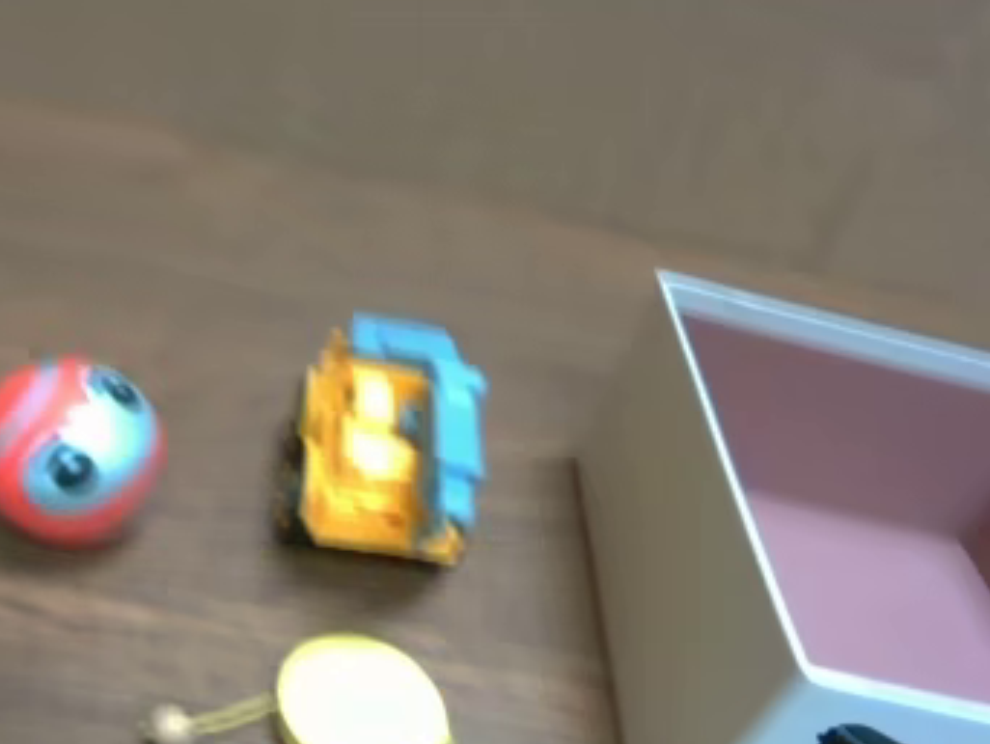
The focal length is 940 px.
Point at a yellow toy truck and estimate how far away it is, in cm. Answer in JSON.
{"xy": [383, 470], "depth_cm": 29.8}
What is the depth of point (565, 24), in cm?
55.3
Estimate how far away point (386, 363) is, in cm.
32.3
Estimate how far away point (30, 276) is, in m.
0.433
